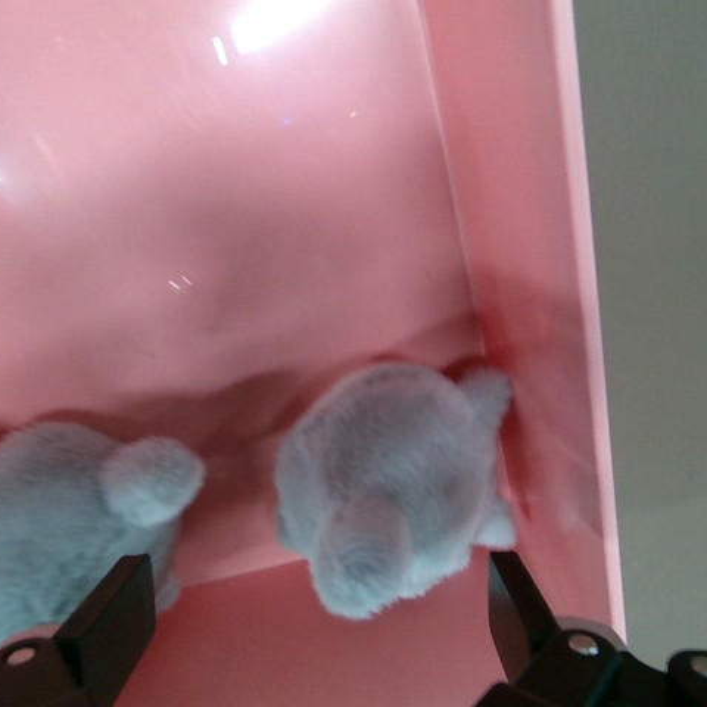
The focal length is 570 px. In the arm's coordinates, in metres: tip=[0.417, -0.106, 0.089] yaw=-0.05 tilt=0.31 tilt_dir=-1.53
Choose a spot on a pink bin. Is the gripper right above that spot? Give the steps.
Pink bin: at (170, 212)
Spot straight below the gripper: (323, 477)
Error right in the image ≈ -0.055 m
Error up in the image ≈ 0.083 m
Image right, in the arm's axes = (cos(yaw), sin(yaw)) = (cos(-0.05), sin(-0.05)) = (0.999, -0.050)
Image up, in the arm's axes = (-sin(yaw), cos(yaw)) = (0.050, 0.999)
Move = error right × image right + error up × image up = -0.055 × (0.999, -0.050) + 0.083 × (0.050, 0.999) = (-0.051, 0.086) m
Goal = tip + move = (0.417, -0.106) + (-0.051, 0.086) = (0.366, -0.020) m
Length of the move = √((-0.051)² + 0.086²) = 0.100 m
Lined up (within 0.02 m)? 0.100 ≥ 0.02, so no
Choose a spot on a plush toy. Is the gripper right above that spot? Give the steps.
Plush toy: at (386, 470)
Spot straight below the gripper: (323, 477)
Error right in the image ≈ 0.022 m
Error up in the image ≈ 0.005 m
Image right, in the arm's axes = (cos(yaw), sin(yaw)) = (cos(-0.05), sin(-0.05)) = (0.999, -0.050)
Image up, in the arm's axes = (-sin(yaw), cos(yaw)) = (0.050, 0.999)
Move = error right × image right + error up × image up = 0.022 × (0.999, -0.050) + 0.005 × (0.050, 0.999) = (0.022, 0.004) m
Goal = tip + move = (0.417, -0.106) + (0.022, 0.004) = (0.439, -0.102) m
Length of the move = √(0.022² + 0.004²) = 0.022 m
Lined up (within 0.02 m)? 0.022 ≥ 0.02, so no
